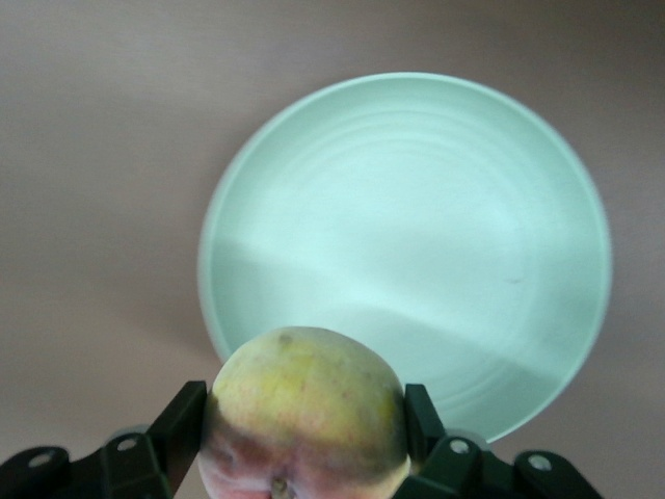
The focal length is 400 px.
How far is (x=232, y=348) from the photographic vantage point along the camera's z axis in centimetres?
24.6

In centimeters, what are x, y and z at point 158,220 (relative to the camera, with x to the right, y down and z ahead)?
(-11.2, -1.9, 25.3)

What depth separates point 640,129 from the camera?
220 millimetres

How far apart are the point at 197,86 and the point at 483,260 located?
19.8 cm

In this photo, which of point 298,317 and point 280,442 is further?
point 298,317

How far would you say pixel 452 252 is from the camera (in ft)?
0.789

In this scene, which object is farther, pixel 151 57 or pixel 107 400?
pixel 107 400

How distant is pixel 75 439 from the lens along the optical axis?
0.292 meters

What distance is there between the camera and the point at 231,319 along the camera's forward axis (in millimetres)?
245

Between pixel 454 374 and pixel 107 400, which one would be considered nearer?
pixel 454 374

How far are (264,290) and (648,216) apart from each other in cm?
23.0

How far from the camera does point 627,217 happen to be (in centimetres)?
23.0

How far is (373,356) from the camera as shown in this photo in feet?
0.512

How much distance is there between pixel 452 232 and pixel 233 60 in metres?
0.162

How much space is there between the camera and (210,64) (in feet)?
0.761

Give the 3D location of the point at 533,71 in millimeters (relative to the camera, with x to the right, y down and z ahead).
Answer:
(109, -99, 219)

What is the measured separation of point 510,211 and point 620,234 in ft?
0.216
